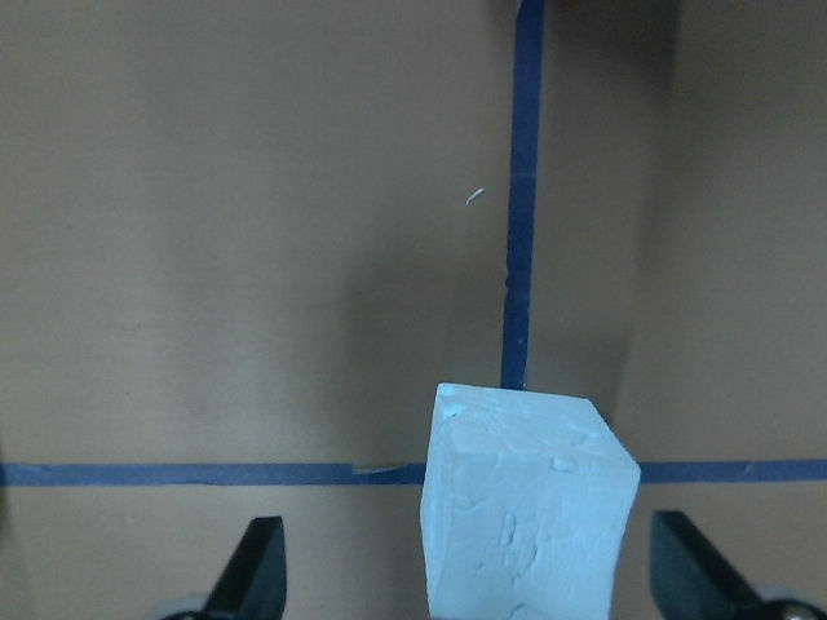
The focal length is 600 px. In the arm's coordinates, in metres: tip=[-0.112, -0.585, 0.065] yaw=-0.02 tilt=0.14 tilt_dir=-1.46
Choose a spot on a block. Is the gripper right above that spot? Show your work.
Block: at (530, 490)
Spot straight below the gripper: (458, 493)
Offset right in the picture ≈ 0.022 m
Offset up in the picture ≈ 0.000 m
Picture right, in the arm's axes = (cos(yaw), sin(yaw)) = (cos(-0.02), sin(-0.02)) = (1.000, -0.020)
Picture up, in the arm's axes = (-sin(yaw), cos(yaw)) = (0.020, 1.000)
Move = offset right × picture right + offset up × picture up = 0.022 × (1.000, -0.020) + 0.000 × (0.020, 1.000) = (0.022, 0.000) m
New position = tip + move = (-0.112, -0.585) + (0.022, 0.000) = (-0.090, -0.585) m
Distance to move = √(0.022² + 0.000²) = 0.022 m
Lined up (within 0.02 m)? 0.022 ≥ 0.02, so no
